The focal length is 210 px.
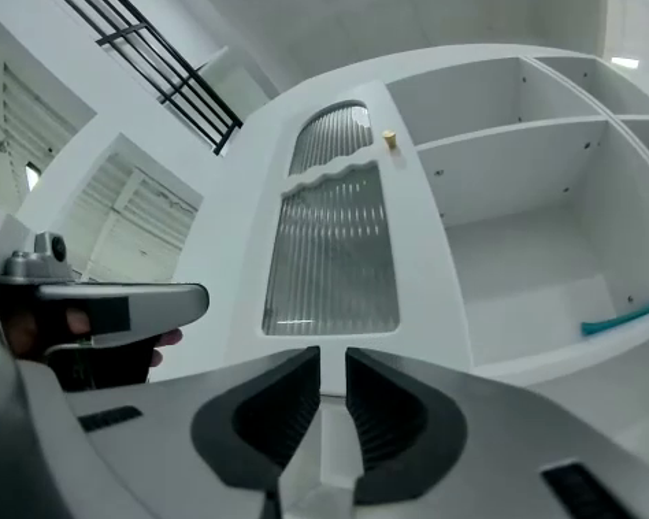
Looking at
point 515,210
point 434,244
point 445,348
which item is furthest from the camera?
point 515,210

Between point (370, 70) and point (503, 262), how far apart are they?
1574mm

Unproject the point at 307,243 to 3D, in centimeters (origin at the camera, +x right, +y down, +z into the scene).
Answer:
(-2.4, -2.3, 29.0)

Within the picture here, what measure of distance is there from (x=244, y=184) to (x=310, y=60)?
390.4 cm

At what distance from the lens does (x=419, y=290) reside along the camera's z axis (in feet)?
0.60

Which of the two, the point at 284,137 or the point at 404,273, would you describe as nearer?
the point at 404,273

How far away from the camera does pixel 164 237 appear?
2339 mm

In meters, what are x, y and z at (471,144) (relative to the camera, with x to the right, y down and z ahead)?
(0.225, -0.176, 0.248)

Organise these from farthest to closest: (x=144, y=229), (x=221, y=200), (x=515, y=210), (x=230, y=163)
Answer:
1. (x=144, y=229)
2. (x=230, y=163)
3. (x=221, y=200)
4. (x=515, y=210)

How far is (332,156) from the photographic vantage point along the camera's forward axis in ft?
1.15

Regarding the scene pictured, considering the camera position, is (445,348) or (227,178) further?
(227,178)

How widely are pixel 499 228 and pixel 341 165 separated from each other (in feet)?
1.27

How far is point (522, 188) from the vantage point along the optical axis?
30.3 centimetres

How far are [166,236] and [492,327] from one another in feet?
10.29

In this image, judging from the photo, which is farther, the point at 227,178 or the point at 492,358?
the point at 227,178

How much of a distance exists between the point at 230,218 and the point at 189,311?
1.07 meters

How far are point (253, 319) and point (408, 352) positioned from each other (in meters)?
0.20

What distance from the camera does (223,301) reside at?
2.576 ft

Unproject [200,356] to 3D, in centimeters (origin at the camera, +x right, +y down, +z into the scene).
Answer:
(-49.9, 39.3, 72.8)

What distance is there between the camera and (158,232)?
2.22m

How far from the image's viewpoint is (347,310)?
8.58 inches

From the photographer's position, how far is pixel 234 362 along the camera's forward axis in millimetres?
249

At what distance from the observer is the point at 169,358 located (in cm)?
85.2
